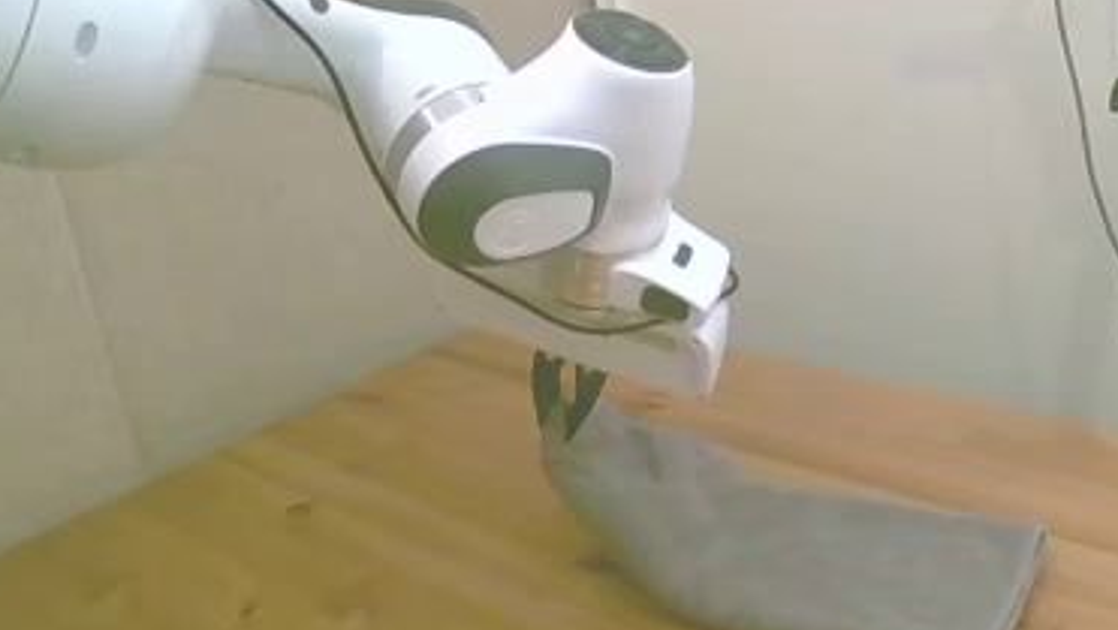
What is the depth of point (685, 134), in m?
0.69
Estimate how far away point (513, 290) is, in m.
0.79
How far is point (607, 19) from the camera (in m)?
0.67
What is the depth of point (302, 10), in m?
0.64
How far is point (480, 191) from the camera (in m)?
0.61
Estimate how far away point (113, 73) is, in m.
0.47
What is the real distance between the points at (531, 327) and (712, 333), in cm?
12.8
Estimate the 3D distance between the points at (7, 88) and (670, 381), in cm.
45.1
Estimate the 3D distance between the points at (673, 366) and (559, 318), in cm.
8.2
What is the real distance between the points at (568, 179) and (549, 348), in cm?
20.6
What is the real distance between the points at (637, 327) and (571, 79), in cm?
20.3
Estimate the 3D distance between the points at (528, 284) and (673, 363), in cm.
10.8
